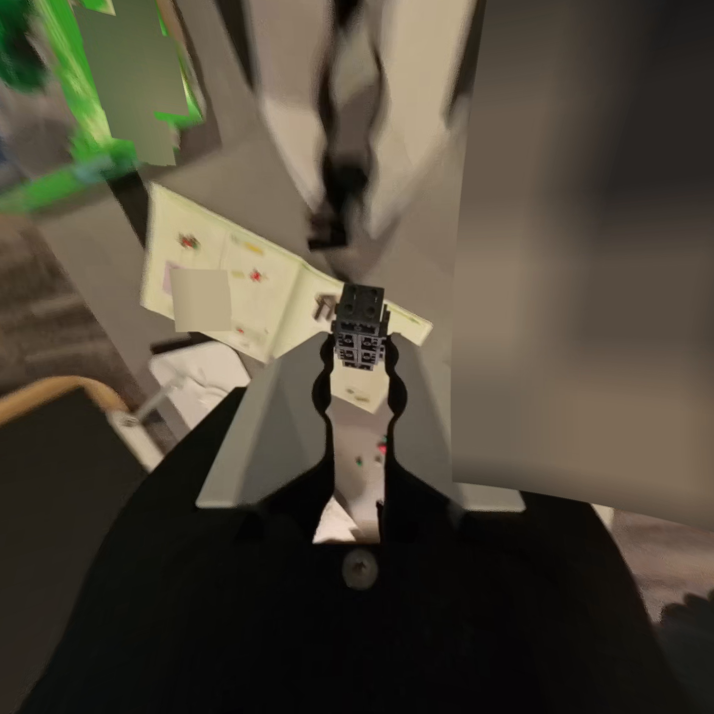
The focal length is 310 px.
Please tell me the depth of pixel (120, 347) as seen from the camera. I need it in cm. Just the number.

50.3

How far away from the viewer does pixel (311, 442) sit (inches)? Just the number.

3.0

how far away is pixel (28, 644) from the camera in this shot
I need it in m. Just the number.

0.279

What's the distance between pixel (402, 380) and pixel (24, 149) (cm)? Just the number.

45.2

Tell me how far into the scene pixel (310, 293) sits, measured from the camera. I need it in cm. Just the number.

39.5

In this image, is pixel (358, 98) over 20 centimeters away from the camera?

Yes.

